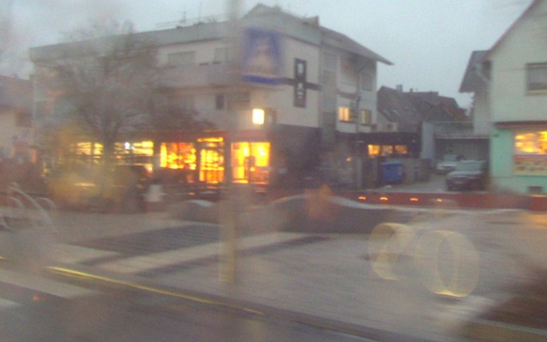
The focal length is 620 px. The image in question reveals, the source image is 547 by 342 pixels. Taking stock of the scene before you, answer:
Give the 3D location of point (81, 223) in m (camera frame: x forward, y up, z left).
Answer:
(15.57, -1.26, 4.70)

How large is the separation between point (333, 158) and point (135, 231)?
30.1 metres

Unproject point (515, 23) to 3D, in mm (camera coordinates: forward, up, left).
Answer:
(27937, 6602, -11195)

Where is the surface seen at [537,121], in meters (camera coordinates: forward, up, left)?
(27.80, 2.21, -12.11)

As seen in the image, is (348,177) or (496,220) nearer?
(496,220)

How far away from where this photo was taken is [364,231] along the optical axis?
11.9 m

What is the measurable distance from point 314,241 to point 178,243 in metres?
2.55

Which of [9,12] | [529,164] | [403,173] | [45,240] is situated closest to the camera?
[45,240]

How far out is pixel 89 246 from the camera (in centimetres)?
1164

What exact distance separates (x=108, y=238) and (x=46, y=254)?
1870 millimetres

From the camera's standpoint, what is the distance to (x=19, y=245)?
39.7 ft

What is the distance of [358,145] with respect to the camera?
47361 mm

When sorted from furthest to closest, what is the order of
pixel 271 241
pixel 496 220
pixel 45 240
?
pixel 496 220 → pixel 45 240 → pixel 271 241

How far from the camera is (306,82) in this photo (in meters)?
8.16

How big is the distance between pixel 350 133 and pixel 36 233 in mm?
34390

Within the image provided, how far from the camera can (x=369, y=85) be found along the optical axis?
50.7 metres

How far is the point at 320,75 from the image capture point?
26.5 feet

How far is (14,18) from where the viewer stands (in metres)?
15.0

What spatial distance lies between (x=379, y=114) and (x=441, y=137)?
24.2ft

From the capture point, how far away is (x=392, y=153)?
46.0 metres

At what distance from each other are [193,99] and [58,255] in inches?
1180

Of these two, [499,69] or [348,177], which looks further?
[348,177]

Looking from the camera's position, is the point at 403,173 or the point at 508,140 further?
the point at 403,173
